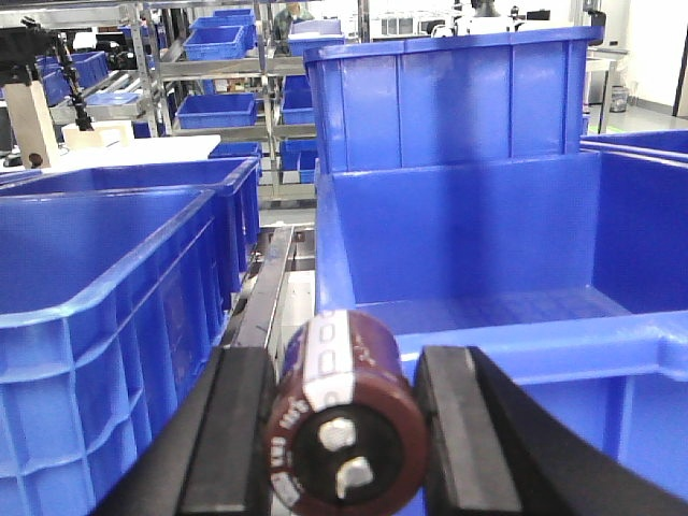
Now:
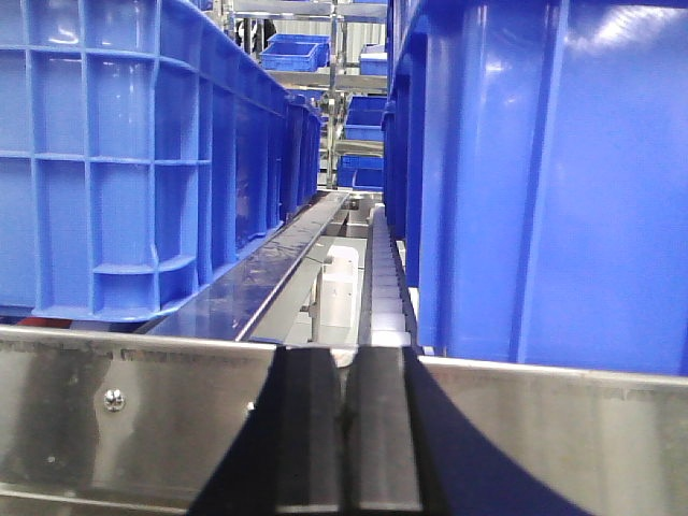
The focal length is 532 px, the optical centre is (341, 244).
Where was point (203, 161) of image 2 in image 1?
[135, 399]
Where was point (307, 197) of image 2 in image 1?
[251, 249]
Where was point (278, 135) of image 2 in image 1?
[211, 240]
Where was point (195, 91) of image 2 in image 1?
[116, 350]
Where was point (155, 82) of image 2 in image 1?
[74, 388]
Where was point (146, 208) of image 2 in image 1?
[85, 492]
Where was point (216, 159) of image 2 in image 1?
[148, 365]
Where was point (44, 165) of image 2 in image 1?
out of view
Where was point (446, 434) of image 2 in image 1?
on the gripper
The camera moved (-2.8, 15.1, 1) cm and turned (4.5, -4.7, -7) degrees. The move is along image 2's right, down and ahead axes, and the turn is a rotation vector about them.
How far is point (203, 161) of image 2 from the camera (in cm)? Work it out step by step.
In image 1: (135, 399)
Lens distortion: small
Corrected for the turn = (135, 399) rotated by (-4.5, 4.7, 7) degrees = (160, 416)
Shift in y = 416 − 161 = 255 px
Pixels from centre = 416 − 244 = 172 px
Depth = (focal length × move down − pixels from centre × move ahead) / shift = (532 × 15.1 − 172 × 1) / 255 = (8033.2 − 172) / 255 = 7861.2 / 255 = 30.8 cm
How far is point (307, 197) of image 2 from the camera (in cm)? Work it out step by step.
In image 1: (251, 249)
Lens distortion: small
Corrected for the turn = (251, 249) rotated by (-4.5, 4.7, 7) degrees = (293, 282)
Shift in y = 282 − 197 = 85 px
Pixels from centre = 282 − 244 = 38 px
Depth = (focal length × move down − pixels from centre × move ahead) / shift = (532 × 15.1 − 38 × 1) / 85 = (8033.2 − 38) / 85 = 7995.2 / 85 = 94.1 cm
